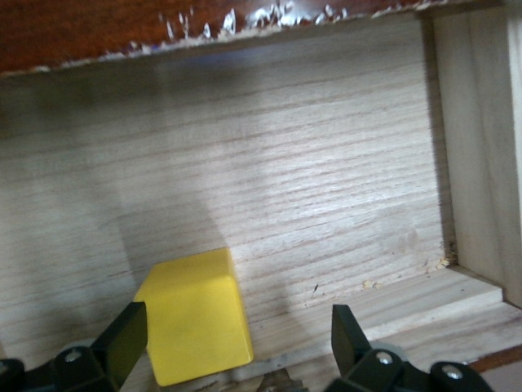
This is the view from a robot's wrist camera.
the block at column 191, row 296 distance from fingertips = 3.1 cm
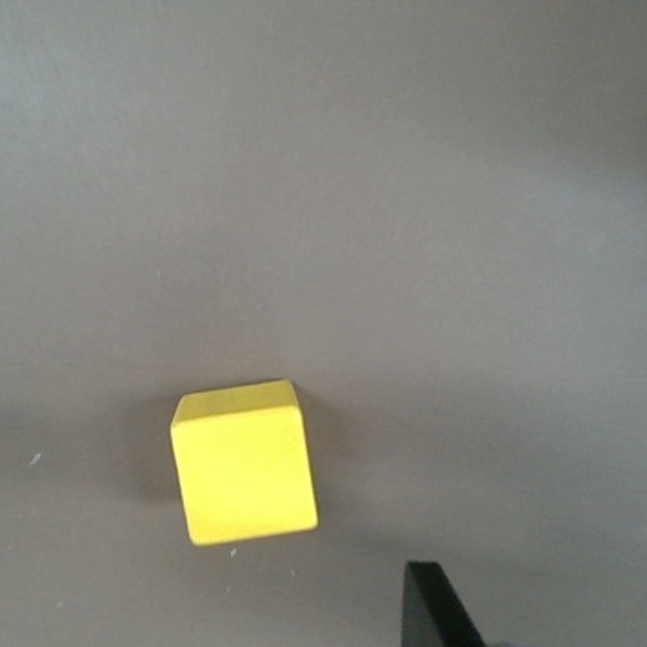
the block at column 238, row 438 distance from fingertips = 10.3 cm
